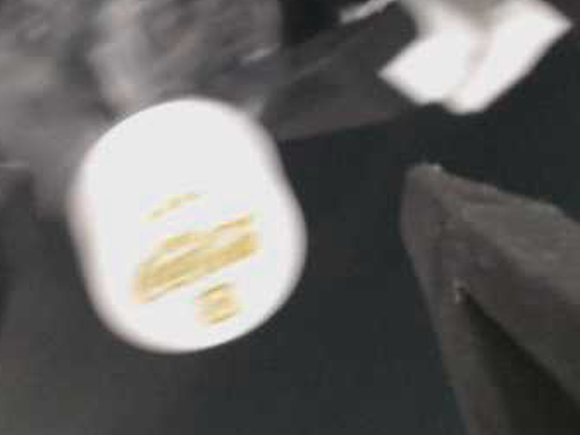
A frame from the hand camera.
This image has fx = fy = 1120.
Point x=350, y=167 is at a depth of 393 mm.
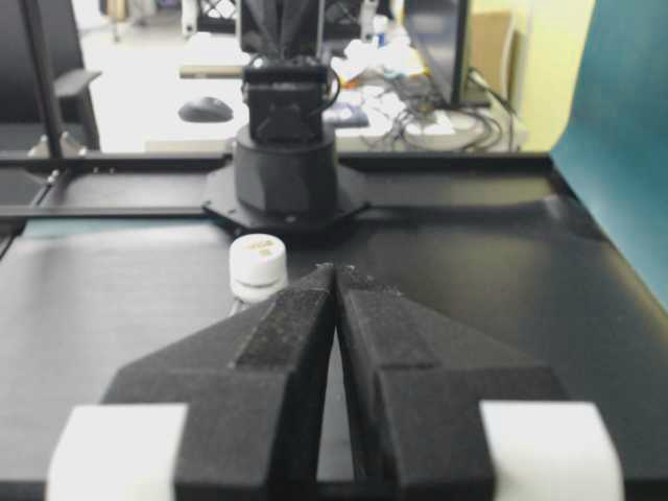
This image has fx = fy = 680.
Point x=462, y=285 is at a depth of 708 mm.
